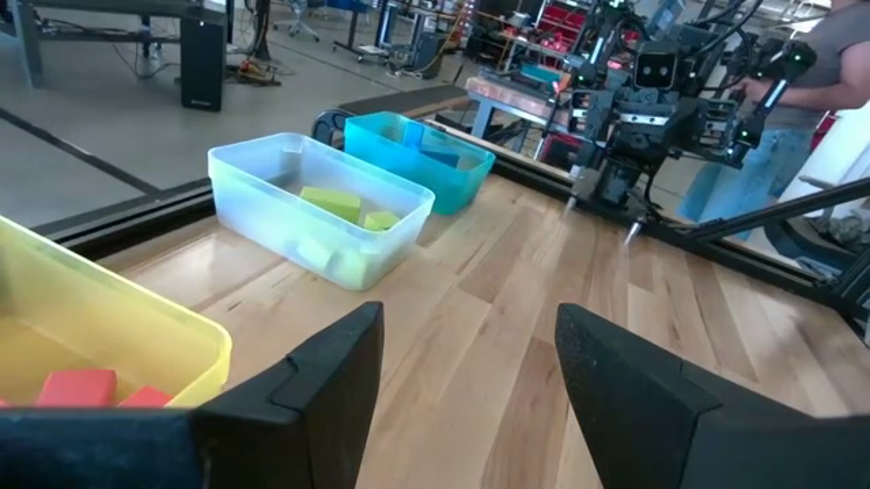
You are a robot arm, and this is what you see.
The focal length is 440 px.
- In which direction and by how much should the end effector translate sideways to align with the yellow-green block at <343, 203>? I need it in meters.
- 0.107 metres to the left
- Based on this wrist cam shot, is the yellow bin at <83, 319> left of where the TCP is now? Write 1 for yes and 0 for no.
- 1
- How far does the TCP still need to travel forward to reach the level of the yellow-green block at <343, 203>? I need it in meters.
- 0.338 metres
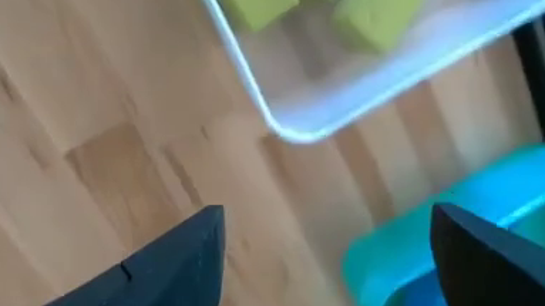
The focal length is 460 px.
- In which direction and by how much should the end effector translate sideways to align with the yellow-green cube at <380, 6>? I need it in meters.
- 0.037 metres to the right
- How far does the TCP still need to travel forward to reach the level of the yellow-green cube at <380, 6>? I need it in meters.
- 0.153 metres
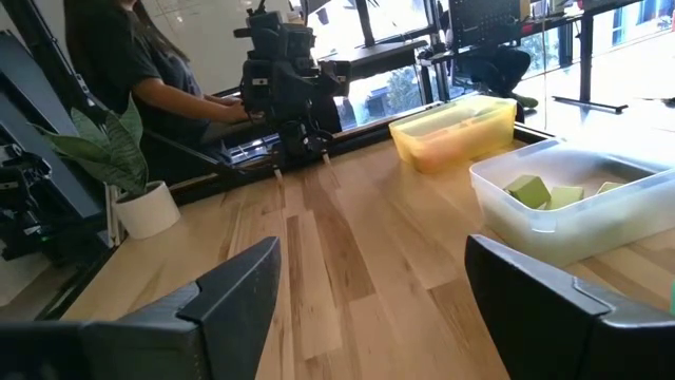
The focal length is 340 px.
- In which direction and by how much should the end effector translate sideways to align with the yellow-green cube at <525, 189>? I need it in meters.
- 0.187 metres to the right
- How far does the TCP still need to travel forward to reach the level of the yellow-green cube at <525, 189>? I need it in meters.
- 0.251 metres
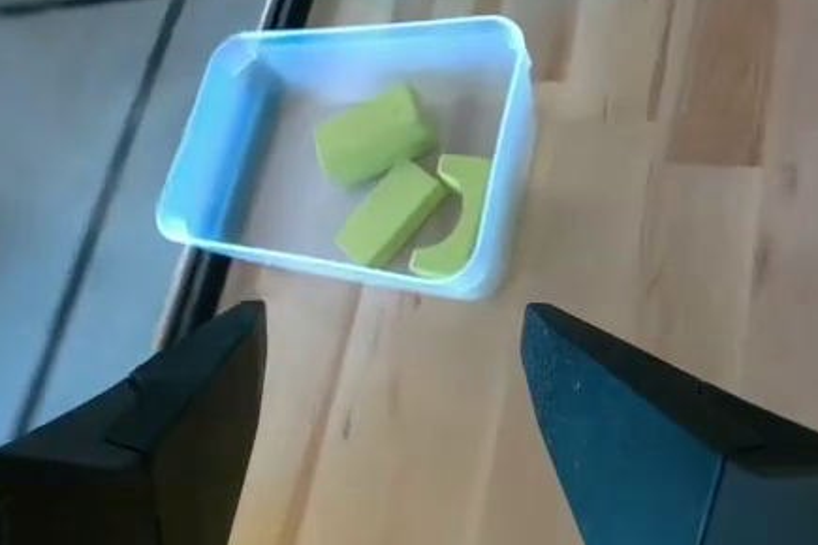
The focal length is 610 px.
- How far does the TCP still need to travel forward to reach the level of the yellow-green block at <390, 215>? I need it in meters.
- 0.208 metres
